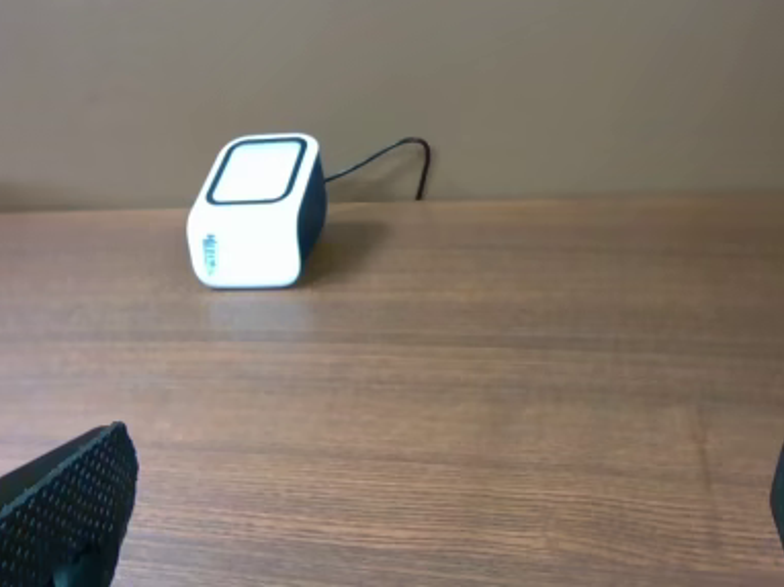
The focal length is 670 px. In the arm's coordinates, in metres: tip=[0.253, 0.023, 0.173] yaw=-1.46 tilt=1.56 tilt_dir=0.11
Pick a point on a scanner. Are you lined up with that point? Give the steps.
Scanner: pixel (254, 213)
Going straight down, the gripper lands: below the picture
Gap right in the picture ≈ -0.167 m
Gap up in the picture ≈ 0.386 m
Picture right, in the arm's axes = (cos(yaw), sin(yaw)) = (cos(-1.46), sin(-1.46)) = (0.111, -0.994)
Picture up, in the arm's axes = (-sin(yaw), cos(yaw)) = (0.994, 0.111)
Move = gap right × picture right + gap up × picture up = -0.167 × (0.111, -0.994) + 0.386 × (0.994, 0.111) = (0.365, 0.209) m
Target = tip + move = (0.253, 0.023) + (0.365, 0.209) = (0.618, 0.232) m
Length of the move = √(0.365² + 0.209²) = 0.421 m
Lined up (within 0.02 m)? 0.421 ≥ 0.02, so no
